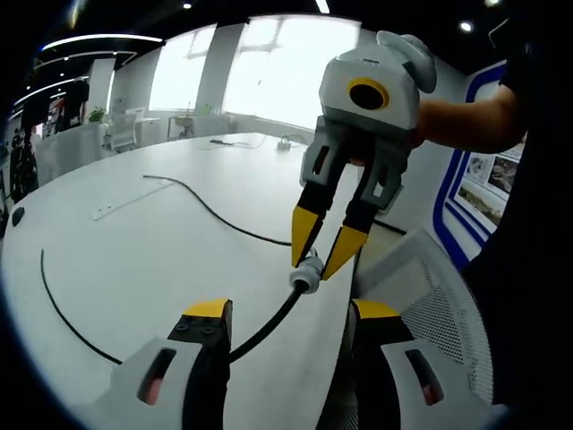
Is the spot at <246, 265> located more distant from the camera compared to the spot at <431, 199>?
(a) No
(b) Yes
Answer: a
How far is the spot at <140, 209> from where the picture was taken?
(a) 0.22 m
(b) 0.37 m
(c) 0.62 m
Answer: b
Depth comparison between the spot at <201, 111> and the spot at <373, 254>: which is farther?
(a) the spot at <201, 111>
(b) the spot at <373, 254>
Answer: a
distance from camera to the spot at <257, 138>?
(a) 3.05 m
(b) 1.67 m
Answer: b
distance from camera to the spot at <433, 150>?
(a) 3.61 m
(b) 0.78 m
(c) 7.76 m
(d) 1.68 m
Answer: d
